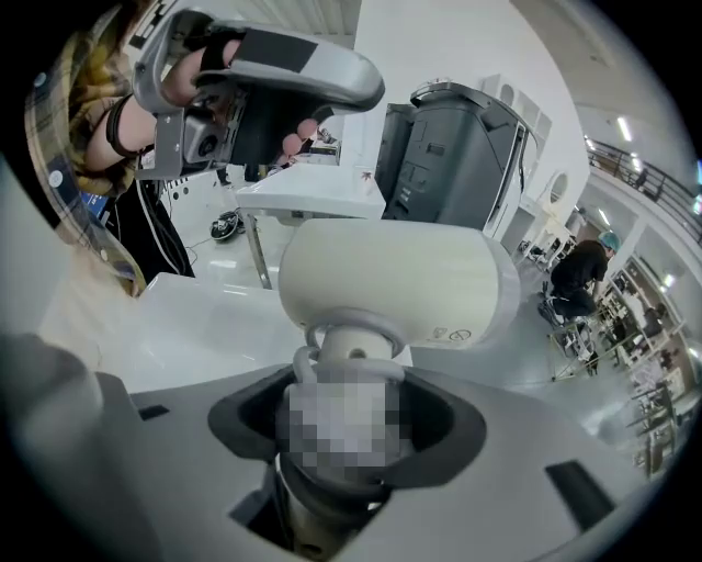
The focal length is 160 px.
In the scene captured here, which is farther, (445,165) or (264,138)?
(445,165)

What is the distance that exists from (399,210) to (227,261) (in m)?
1.499

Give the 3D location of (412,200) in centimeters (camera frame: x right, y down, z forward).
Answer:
(35.6, -45.8, 81.4)

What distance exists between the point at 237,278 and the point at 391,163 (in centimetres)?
150.6

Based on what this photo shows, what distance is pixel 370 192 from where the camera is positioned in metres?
0.513

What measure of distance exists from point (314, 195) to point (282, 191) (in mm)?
107

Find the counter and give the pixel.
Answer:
(188, 319)

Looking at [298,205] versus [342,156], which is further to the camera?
[342,156]

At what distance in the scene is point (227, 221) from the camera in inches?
58.60

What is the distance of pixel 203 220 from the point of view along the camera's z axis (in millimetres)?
1709

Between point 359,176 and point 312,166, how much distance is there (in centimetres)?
50.4

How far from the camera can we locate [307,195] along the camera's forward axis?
0.433 m

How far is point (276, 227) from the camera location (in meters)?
1.733

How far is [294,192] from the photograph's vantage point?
0.443 m

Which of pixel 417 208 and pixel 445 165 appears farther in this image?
pixel 417 208

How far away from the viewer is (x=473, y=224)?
69.7cm

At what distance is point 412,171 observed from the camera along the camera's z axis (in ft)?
2.553

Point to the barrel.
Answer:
(395, 280)

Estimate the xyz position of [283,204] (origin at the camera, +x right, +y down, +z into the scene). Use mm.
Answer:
(-194, -239, 452)
